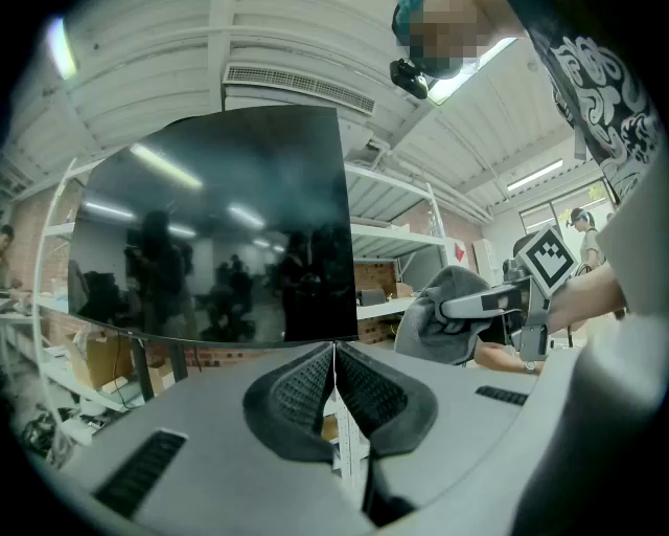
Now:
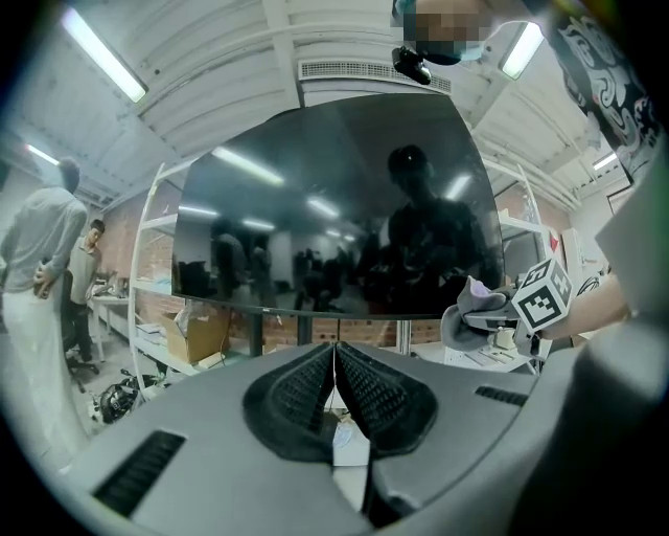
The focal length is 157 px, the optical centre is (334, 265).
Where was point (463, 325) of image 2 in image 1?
moved
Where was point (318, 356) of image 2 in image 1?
on the gripper
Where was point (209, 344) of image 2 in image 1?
[112, 368]
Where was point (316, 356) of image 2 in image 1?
on the gripper
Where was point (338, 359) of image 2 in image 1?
on the gripper
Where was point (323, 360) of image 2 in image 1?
on the gripper
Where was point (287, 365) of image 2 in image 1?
on the gripper
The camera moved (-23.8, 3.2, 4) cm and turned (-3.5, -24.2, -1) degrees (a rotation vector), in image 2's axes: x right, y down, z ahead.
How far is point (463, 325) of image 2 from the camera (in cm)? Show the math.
In image 1: it moved, so can't triangulate
Depth by eye: about 26.4 cm
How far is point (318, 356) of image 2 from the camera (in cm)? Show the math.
In image 1: it moves with the camera, so can't triangulate
Depth by eye: about 9.0 cm
